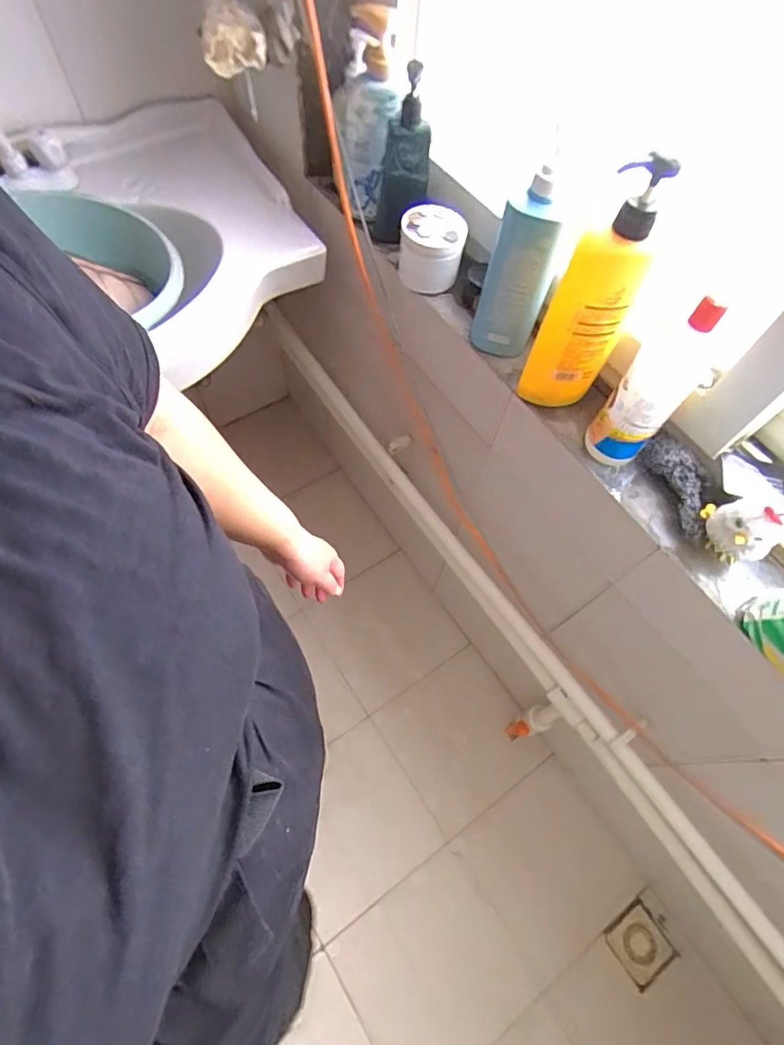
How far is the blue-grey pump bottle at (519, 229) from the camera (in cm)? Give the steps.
Edges: (556, 127), (486, 354)
Physical span ≈ 27.0 cm
Span in the image = √((556 − 486)² + (354 − 127)²) = 238 px
Focal length ≈ 520 px
Depth = focal length × physical span ÷ span in the image = 520 × 27.0 ÷ 238 = 59.0 cm
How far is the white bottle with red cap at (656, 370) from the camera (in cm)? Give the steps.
Edges: (723, 303), (589, 455)
Physical span ≈ 20.2 cm
Span in the image = √((723 − 589)² + (455 − 303)²) = 203 px
Depth = focal length × physical span ÷ span in the image = 520 × 20.2 ÷ 203 = 51.7 cm
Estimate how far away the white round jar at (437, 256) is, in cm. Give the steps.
Edges: (431, 203), (431, 297)
Physical span ≈ 12.7 cm
Span in the image = 297 − 203 = 94 px
Depth = focal length × physical span ÷ span in the image = 520 × 12.7 ÷ 94 = 70.3 cm
